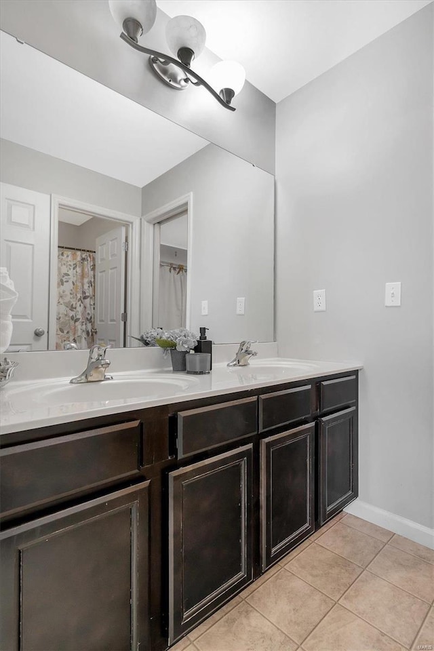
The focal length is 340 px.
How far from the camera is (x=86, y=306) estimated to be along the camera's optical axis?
4.57ft

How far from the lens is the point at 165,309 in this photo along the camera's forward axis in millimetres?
1642

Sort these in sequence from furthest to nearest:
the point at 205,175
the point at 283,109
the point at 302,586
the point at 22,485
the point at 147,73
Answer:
the point at 283,109 → the point at 205,175 → the point at 147,73 → the point at 302,586 → the point at 22,485

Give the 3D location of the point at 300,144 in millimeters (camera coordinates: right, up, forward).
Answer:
(520, 1122, 2098)

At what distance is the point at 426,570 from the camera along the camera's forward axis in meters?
1.38

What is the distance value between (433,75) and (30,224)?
1.87m

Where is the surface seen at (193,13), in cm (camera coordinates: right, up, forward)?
(-11, 148, 161)

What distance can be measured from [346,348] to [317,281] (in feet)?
1.41

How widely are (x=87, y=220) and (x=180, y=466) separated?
3.35ft

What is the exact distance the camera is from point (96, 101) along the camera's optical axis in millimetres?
1413

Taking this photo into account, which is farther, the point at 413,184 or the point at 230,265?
the point at 230,265

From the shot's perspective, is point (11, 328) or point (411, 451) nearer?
point (11, 328)

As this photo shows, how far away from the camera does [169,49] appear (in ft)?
5.32

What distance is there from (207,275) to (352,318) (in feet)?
2.68

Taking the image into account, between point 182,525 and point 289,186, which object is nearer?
point 182,525

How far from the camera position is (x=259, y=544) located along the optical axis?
1.27 m

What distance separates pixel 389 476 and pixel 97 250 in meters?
1.74

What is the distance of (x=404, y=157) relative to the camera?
5.36ft

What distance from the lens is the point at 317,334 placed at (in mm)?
1985

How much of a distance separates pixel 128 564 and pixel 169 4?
222cm

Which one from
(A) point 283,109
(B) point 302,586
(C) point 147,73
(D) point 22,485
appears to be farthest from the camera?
(A) point 283,109

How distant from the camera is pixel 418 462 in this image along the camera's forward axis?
158 cm

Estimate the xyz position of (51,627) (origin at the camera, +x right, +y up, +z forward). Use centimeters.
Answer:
(-38, -69, 77)
